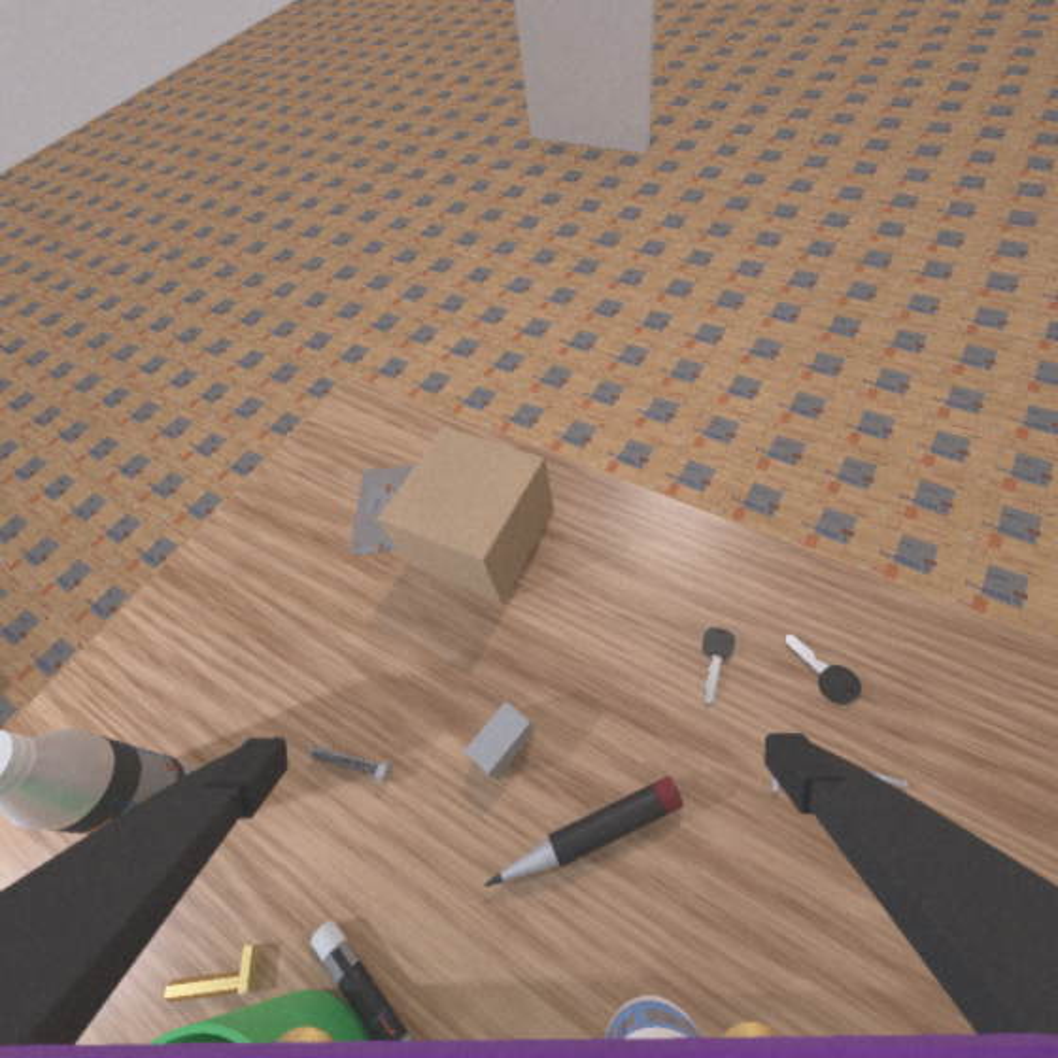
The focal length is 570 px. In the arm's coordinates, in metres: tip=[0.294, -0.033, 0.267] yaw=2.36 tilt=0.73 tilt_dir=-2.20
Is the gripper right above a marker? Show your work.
Marker: at (597, 830)
Going straight down, the gripper lands at: (585, 834)
Gap right in the image: about 0.007 m
Gap up in the image: about 0.001 m
Image right, in the arm's axes = (cos(yaw), sin(yaw)) = (cos(2.36), sin(2.36)) = (-0.710, 0.704)
Image up, in the arm's axes = (-sin(yaw), cos(yaw)) = (-0.704, -0.710)
Move = gap right * image right + gap up * image up = 0.007 * (-0.710, 0.704) + 0.001 * (-0.704, -0.710) = (-0.006, 0.004) m
New position = tip + move = (0.294, -0.033) + (-0.006, 0.004) = (0.288, -0.029) m
Length of the move = sqrt((-0.006)^2 + 0.004^2) = 0.007 m
Lined up (within 0.02 m)? 0.007 < 0.02, so yes
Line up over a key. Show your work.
Key: at (716, 652)
Going straight down, the gripper lands at: (585, 834)
Gap right in the image: about 0.092 m
Gap up in the image: about 0.104 m
Image right, in the arm's axes = (cos(yaw), sin(yaw)) = (cos(2.36), sin(2.36)) = (-0.710, 0.704)
Image up, in the arm's axes = (-sin(yaw), cos(yaw)) = (-0.704, -0.710)
Move = gap right * image right + gap up * image up = 0.092 * (-0.710, 0.704) + 0.104 * (-0.704, -0.710) = (-0.139, -0.009) m
New position = tip + move = (0.294, -0.033) + (-0.139, -0.009) = (0.155, -0.042) m
Length of the move = sqrt((-0.139)^2 + (-0.009)^2) = 0.139 m
Lined up to begin with (within 0.02 m)? 0.139 >= 0.02, so no
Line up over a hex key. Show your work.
Hex key: at (218, 981)
Going straight down, the gripper lands at: (585, 834)
Gap right in the image: about -0.205 m
Gap up in the image: about -0.066 m
Image right, in the arm's axes = (cos(yaw), sin(yaw)) = (cos(2.36), sin(2.36)) = (-0.710, 0.704)
Image up, in the arm's axes = (-sin(yaw), cos(yaw)) = (-0.704, -0.710)
Move = gap right * image right + gap up * image up = -0.205 * (-0.710, 0.704) + (-0.066) * (-0.704, -0.710) = (0.192, -0.097) m
New position = tip + move = (0.294, -0.033) + (0.192, -0.097) = (0.486, -0.130) m
Length of the move = sqrt(0.192^2 + (-0.097)^2) = 0.215 m
Lined up to begin with (within 0.02 m)? 0.215 >= 0.02, so no
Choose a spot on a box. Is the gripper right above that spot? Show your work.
Box: at (471, 512)
Going straight down, the gripper lands at: (585, 834)
Gap right in the image: about -0.062 m
Gap up in the image: about 0.188 m
Image right, in the arm's axes = (cos(yaw), sin(yaw)) = (cos(2.36), sin(2.36)) = (-0.710, 0.704)
Image up, in the arm's axes = (-sin(yaw), cos(yaw)) = (-0.704, -0.710)
Move = gap right * image right + gap up * image up = -0.062 * (-0.710, 0.704) + 0.188 * (-0.704, -0.710) = (-0.088, -0.177) m
New position = tip + move = (0.294, -0.033) + (-0.088, -0.177) = (0.206, -0.210) m
Length of the move = sqrt((-0.088)^2 + (-0.177)^2) = 0.198 m
Lined up (within 0.02 m)? 0.198 >= 0.02, so no
